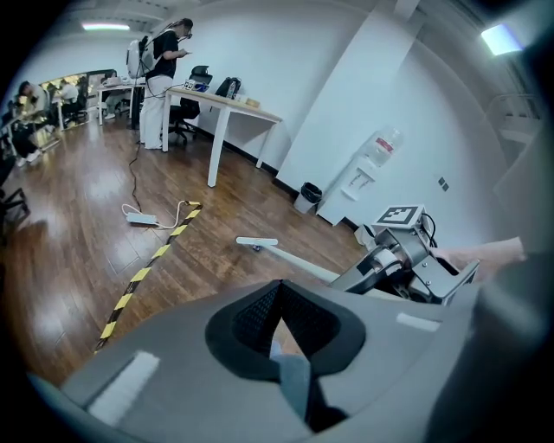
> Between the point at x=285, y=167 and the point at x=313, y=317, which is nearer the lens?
the point at x=313, y=317
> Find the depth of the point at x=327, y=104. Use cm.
104 cm
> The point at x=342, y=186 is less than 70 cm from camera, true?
no
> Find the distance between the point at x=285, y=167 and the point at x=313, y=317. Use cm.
164 cm
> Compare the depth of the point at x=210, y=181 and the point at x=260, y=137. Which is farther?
the point at x=260, y=137
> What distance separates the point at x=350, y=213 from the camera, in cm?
171 cm
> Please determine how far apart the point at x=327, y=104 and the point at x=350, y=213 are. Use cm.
140 cm
